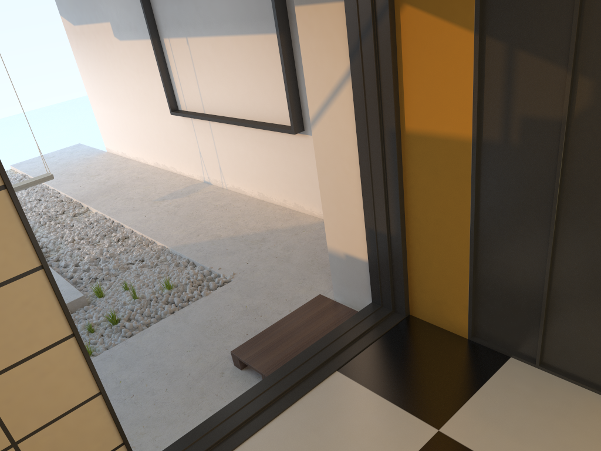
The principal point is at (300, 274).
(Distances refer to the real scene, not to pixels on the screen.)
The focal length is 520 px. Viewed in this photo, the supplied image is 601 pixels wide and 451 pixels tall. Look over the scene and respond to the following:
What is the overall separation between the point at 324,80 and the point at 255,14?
68.2 inches

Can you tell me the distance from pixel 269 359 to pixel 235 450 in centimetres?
63

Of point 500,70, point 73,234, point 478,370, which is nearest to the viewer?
point 500,70

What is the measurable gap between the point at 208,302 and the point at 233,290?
0.20 meters

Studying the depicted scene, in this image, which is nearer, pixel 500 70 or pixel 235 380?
pixel 500 70

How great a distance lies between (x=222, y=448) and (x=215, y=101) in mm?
3530

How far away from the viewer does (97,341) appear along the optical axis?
3.38 m

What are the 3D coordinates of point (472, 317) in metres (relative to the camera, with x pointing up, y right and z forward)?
(-0.21, 0.84, 2.55)

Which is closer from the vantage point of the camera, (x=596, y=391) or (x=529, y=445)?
(x=529, y=445)

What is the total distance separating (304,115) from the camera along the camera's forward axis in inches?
159

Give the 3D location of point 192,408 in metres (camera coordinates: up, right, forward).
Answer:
(-0.69, -0.56, 2.68)

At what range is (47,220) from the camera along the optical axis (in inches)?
216

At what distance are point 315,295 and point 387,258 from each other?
0.81 metres

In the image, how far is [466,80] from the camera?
2015 millimetres

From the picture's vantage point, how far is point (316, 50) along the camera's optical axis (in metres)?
2.52

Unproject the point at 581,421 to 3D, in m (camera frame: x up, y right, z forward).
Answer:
(-0.60, 1.13, 2.09)

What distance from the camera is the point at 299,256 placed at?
3.92m

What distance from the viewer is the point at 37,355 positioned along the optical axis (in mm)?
1644

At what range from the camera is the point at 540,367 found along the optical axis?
2.37 meters

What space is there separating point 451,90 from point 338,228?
3.63ft

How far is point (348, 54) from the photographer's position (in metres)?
2.39

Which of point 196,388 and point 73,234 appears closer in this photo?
point 196,388

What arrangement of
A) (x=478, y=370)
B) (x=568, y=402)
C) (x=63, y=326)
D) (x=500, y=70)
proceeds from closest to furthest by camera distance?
(x=63, y=326)
(x=500, y=70)
(x=568, y=402)
(x=478, y=370)
